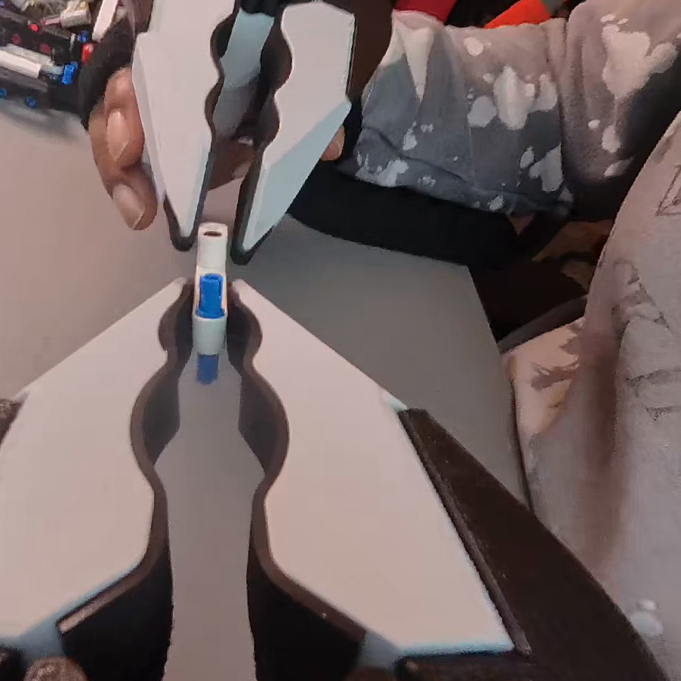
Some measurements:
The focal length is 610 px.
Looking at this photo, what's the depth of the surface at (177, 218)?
About 0.154 m.
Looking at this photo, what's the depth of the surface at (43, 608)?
About 0.060 m.
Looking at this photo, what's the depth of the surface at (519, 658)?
About 0.067 m.
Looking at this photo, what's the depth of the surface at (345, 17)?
About 0.207 m.
